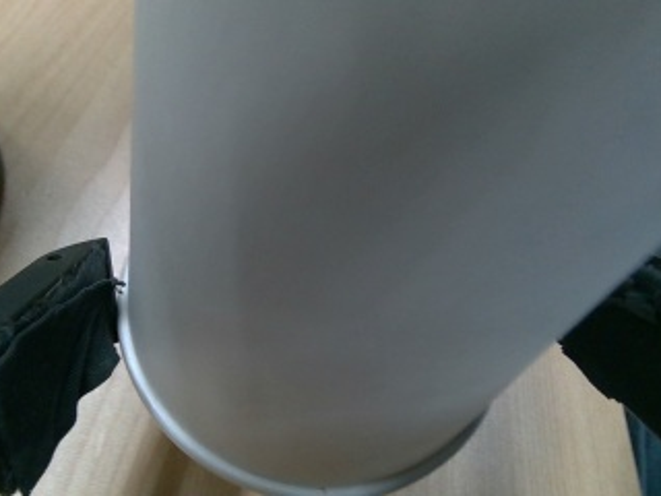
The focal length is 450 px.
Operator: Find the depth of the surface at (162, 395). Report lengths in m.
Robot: ~0.079 meters
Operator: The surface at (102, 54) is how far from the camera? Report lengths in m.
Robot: ~0.206 meters
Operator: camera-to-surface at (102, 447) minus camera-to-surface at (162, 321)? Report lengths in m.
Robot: ~0.061 meters
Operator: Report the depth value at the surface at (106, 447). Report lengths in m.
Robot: ~0.129 meters
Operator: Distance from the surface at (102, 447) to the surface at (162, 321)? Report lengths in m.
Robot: ~0.089 meters
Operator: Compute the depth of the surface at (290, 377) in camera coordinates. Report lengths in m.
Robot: ~0.062 meters
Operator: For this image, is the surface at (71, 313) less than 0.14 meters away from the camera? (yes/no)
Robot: Yes
